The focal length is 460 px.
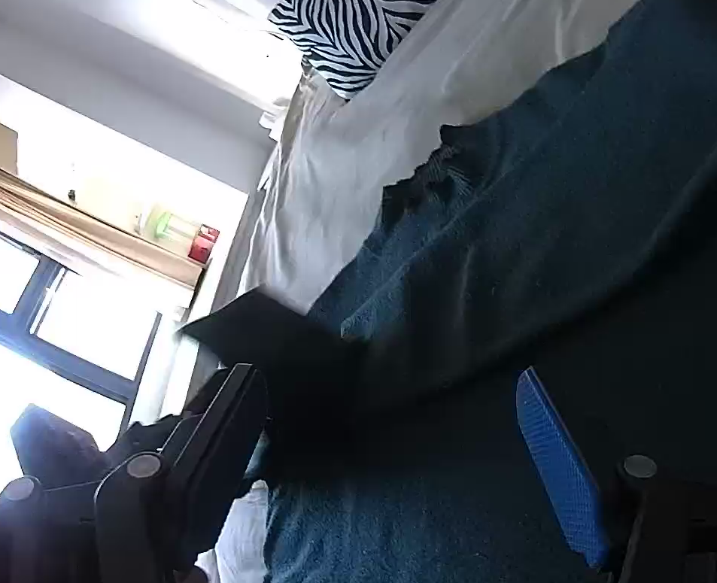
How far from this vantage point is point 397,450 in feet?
0.924

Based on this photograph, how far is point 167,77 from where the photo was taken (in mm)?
2058

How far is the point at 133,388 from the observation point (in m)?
2.324

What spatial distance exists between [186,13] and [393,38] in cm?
160.6

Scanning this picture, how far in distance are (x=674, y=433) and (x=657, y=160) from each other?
0.405 feet

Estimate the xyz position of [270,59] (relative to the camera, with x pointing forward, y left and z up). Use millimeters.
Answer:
(1965, 431, 1077)

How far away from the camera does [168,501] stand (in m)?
0.073

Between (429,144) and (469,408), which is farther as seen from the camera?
(429,144)

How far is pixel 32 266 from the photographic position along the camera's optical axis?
2.313m

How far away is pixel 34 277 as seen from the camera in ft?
7.434

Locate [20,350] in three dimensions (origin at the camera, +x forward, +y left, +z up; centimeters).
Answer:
(206.0, 187.2, -37.2)

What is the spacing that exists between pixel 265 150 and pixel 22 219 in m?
1.532

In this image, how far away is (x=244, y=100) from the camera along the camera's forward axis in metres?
2.162

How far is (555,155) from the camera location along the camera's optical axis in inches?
9.68

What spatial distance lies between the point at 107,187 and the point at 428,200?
7.823ft

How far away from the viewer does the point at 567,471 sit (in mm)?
79

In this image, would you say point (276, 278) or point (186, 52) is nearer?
point (276, 278)

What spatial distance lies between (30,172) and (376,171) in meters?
2.579

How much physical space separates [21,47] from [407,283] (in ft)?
8.620

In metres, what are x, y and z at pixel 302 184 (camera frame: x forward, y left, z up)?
(0.832, 0.105, 0.194)

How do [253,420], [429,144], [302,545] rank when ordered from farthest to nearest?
[429,144] → [302,545] → [253,420]

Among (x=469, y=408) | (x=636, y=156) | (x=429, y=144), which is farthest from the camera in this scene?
(x=429, y=144)

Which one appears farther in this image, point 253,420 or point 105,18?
point 105,18
